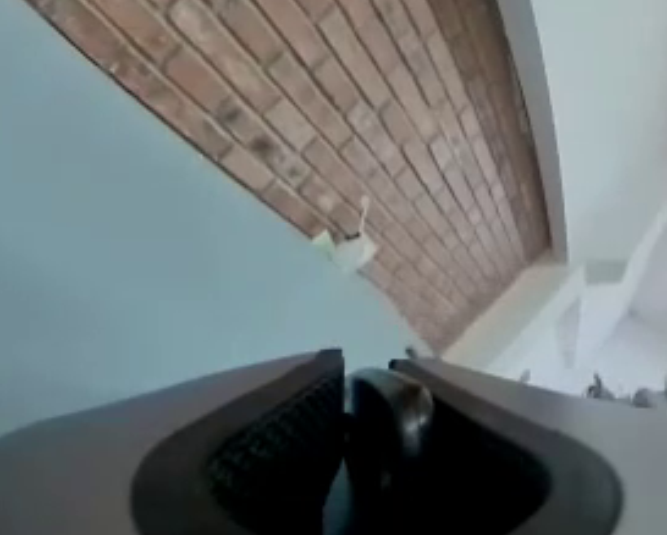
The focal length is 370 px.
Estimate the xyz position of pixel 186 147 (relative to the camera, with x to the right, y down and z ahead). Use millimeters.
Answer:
(-246, -189, 568)

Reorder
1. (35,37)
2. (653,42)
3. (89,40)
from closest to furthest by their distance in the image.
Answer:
(35,37) < (89,40) < (653,42)

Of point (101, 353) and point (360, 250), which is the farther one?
point (360, 250)

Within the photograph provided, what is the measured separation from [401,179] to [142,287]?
73.9cm

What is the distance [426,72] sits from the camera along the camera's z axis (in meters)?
0.707

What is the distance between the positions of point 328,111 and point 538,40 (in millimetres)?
484

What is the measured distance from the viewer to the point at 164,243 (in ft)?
1.093

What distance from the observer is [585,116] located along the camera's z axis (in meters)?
0.865

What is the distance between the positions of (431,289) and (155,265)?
1.157 meters

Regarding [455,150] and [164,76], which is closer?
[164,76]

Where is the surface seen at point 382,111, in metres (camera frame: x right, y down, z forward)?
(0.102, -0.329, 0.724)

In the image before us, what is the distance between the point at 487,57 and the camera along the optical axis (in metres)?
0.755

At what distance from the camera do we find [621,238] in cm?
160.5

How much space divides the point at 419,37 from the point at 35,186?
70.8 cm

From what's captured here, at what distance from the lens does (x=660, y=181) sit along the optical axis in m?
1.536

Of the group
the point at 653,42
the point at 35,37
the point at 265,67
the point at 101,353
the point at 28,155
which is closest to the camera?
the point at 101,353

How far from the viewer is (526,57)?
2.278 feet

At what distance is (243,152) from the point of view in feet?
2.111

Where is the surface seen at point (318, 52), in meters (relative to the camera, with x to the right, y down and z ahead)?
(-0.031, -0.377, 0.577)

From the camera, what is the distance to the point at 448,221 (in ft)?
3.663

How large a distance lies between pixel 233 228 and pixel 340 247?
0.374 metres

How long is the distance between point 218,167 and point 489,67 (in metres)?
0.697

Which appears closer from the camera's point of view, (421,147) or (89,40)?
(89,40)
